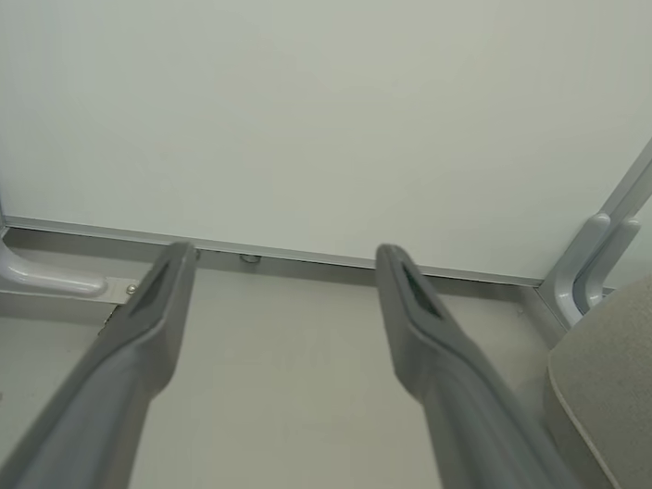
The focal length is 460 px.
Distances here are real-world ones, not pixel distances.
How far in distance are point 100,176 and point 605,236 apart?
0.853m

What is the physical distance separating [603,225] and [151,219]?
0.757 metres

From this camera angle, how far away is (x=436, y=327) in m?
0.084

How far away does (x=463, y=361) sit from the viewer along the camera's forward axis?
7.8 cm

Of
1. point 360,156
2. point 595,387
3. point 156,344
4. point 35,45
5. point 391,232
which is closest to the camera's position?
point 156,344

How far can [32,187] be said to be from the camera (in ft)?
1.966

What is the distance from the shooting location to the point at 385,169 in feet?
2.259

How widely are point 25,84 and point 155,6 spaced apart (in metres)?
0.194

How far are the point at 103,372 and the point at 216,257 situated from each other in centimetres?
76.0

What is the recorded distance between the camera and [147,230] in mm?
682

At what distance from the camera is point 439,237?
2.600 feet

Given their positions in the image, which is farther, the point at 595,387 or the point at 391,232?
the point at 391,232

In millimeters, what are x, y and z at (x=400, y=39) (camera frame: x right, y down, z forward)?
(94, -258, 570)

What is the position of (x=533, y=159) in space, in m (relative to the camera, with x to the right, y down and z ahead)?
(0.318, -0.131, 0.724)

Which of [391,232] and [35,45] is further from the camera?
[391,232]

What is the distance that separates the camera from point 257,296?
0.765m

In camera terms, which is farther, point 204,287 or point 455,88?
point 204,287

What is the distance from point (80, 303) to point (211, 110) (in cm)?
35.0

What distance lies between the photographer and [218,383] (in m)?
0.614

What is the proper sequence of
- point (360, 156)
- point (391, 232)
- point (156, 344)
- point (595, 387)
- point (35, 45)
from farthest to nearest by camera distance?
point (391, 232) → point (360, 156) → point (595, 387) → point (35, 45) → point (156, 344)

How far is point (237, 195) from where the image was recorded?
671mm

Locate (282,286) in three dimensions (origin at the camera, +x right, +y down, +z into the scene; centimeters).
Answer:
(-7.7, 7.4, 80.1)

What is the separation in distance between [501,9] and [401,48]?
129 mm
